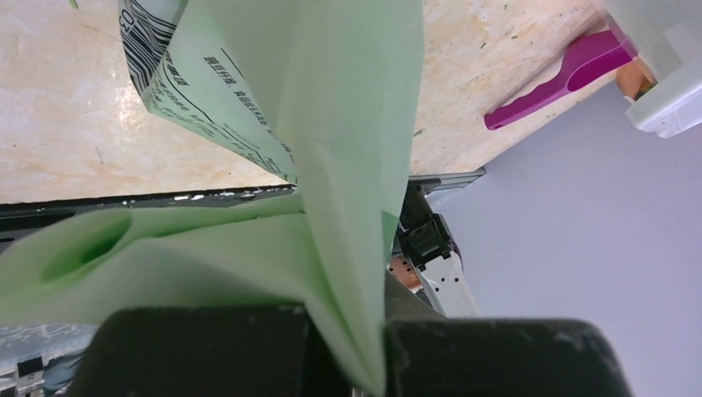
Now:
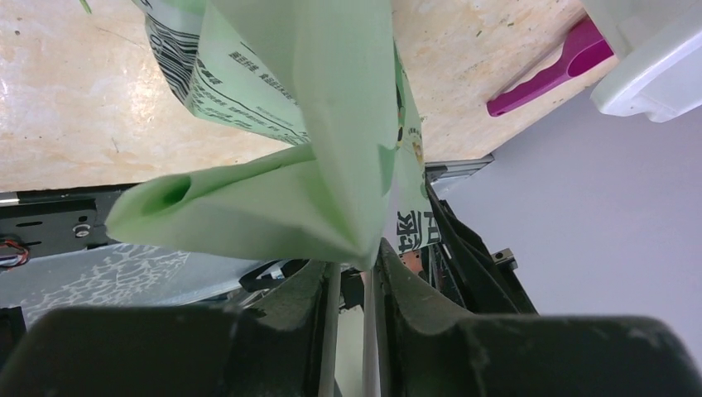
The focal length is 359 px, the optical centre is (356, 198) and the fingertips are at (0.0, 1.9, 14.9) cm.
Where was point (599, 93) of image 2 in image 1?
[640, 107]
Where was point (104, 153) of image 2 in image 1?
[87, 164]
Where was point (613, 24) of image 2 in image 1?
[653, 35]
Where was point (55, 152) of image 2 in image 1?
[31, 162]
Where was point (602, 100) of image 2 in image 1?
[641, 115]
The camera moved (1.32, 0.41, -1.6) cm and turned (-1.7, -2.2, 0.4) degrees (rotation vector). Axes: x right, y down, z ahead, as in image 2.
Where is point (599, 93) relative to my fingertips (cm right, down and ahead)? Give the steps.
In image 1: (640, 107)
Lens distortion: small
Without the rotation = (640, 107) rotated by (1.7, 2.2, -0.4) degrees = (665, 90)
Parallax in x = 665 − 599 = 66 px
Pixels from centre = 665 − 356 = 309 px
Depth = (focal length × move right − pixels from centre × move ahead) ÷ parallax = (359 × 1.32 − 309 × (-1.6)) ÷ 66 = (473.88 − (-494.4)) ÷ 66 = 968.28 ÷ 66 = 14.7 cm
Right of the camera ≈ 10.1 cm
Down from the camera ≈ -4.4 cm
Offset = (right, down, depth) − fingertips = (10.1, -4.4, 14.7) − (0.0, 1.9, 14.9) = (10.1, -6.3, -0.2) cm
Would closing now pinch that exact spot? no
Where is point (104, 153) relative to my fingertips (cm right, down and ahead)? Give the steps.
In image 1: (87, 164)
Lens distortion: small
Without the rotation = (87, 164) rotated by (1.7, 2.2, -0.4) degrees = (107, 156)
Parallax in x = 107 − 104 = 3 px, too small to triangulate
Depth ≈ 26.7 cm
Right of the camera ≈ -19.0 cm
Down from the camera ≈ -3.4 cm
Offset = (right, down, depth) − fingertips = (-19.0, -3.4, 26.7) − (0.0, 1.9, 14.9) = (-19.0, -5.3, 11.8) cm
Would closing now pinch that exact spot? no
